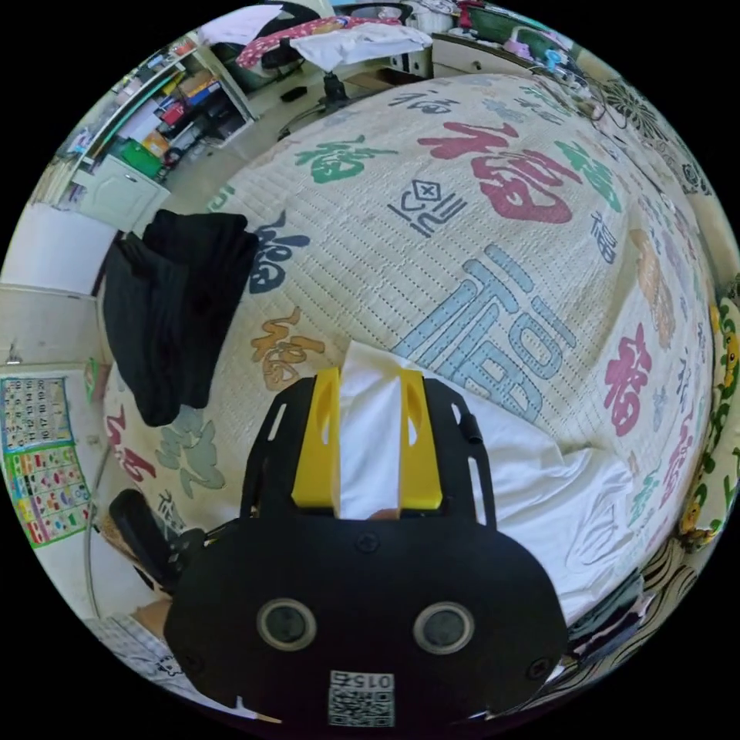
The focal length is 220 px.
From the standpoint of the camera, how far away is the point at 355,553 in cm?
4.2

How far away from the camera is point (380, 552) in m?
0.042

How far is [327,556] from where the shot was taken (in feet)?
0.134

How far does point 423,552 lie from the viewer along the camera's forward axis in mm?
42
